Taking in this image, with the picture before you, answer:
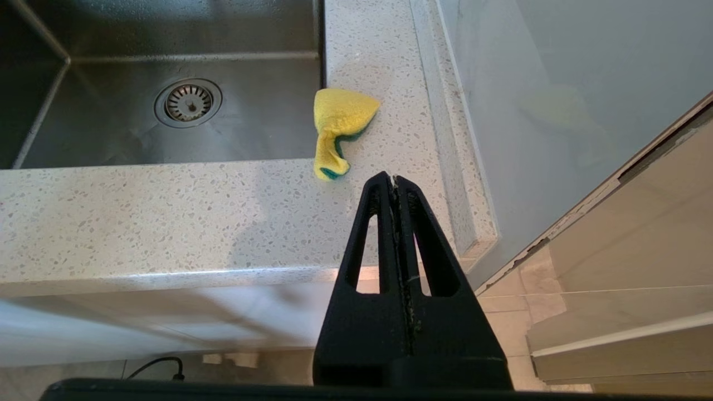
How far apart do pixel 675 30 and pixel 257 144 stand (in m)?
0.515

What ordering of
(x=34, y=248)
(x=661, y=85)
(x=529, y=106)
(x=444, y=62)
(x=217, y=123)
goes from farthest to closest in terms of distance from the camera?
(x=217, y=123) → (x=444, y=62) → (x=34, y=248) → (x=529, y=106) → (x=661, y=85)

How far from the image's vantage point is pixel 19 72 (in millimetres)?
565

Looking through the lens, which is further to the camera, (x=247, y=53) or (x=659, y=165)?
(x=247, y=53)

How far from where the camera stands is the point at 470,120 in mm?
334

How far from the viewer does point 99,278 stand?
29.1 centimetres

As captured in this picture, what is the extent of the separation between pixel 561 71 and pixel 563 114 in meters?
0.024

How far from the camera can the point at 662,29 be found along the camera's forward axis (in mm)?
134

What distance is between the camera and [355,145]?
351 mm

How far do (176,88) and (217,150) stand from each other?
0.167m

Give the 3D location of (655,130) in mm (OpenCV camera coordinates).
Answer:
(115, -28, 139)

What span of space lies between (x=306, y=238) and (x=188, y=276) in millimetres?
102

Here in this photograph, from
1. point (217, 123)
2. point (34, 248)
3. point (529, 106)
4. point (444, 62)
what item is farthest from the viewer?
point (217, 123)

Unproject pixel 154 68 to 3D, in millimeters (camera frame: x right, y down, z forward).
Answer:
(-375, -244, 649)

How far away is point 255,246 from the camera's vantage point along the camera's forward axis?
0.299 meters

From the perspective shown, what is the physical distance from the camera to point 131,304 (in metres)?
0.356

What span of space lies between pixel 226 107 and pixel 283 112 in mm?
99

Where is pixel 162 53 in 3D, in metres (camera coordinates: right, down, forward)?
(-0.351, -0.265, 0.632)

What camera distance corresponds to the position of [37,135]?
57.6cm

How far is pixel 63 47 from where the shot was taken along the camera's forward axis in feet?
2.024

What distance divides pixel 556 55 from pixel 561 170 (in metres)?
0.064

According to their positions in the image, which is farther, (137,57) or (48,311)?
(137,57)

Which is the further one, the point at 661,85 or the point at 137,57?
the point at 137,57
